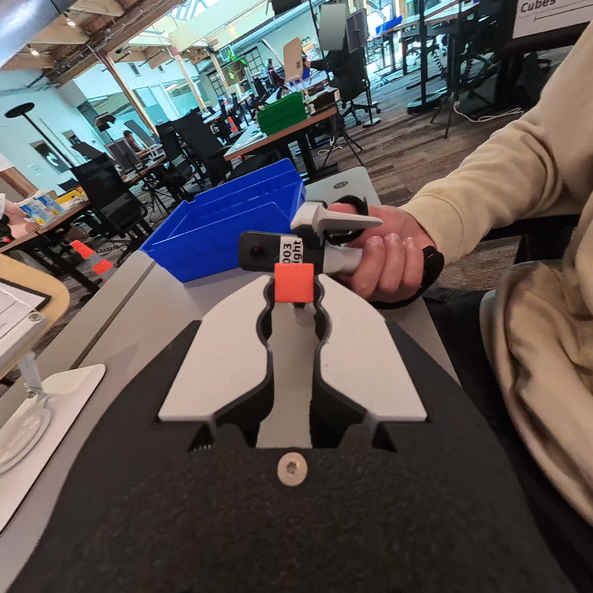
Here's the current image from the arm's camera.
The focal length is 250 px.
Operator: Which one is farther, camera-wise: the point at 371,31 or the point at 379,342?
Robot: point at 371,31
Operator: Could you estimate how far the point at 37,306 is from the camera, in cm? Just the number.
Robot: 33
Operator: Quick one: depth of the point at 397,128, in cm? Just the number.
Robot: 293
